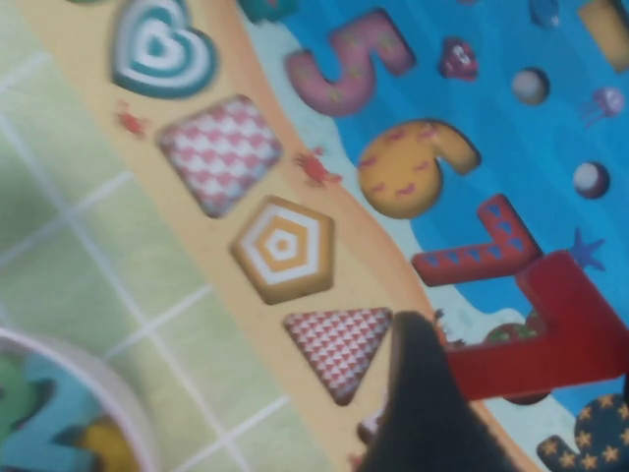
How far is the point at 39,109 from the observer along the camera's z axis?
0.225 meters

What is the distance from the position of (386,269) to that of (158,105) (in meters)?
0.103

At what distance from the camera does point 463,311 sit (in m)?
0.214

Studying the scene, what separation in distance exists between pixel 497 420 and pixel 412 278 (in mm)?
60

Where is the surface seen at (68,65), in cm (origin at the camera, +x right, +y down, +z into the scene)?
(-8.9, -6.6, 22.4)

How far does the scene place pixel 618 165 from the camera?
0.210 m

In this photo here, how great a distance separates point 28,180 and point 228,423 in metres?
0.118

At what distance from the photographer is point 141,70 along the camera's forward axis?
218 millimetres

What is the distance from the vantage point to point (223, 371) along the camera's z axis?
22.2cm

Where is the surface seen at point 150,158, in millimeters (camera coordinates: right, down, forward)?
(-58, -31, 222)

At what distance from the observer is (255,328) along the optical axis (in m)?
0.220

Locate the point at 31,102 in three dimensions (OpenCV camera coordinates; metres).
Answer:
(-0.103, -0.053, 0.225)

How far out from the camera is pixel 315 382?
0.219 metres

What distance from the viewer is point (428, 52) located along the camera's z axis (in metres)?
0.213

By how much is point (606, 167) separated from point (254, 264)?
12.9cm

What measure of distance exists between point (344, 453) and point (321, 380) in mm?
29

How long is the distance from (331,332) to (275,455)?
0.052 meters

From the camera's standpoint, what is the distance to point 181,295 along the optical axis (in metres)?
0.222
